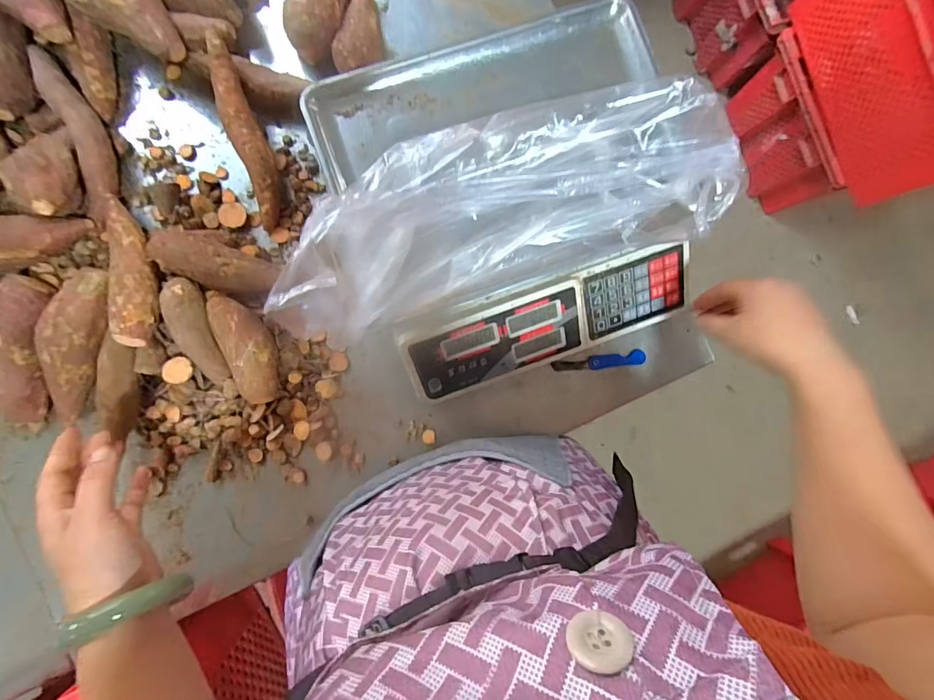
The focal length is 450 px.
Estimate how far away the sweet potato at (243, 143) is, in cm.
48.9
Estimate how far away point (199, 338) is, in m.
0.458
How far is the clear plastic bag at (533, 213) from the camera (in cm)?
38.0
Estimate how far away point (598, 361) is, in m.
0.535
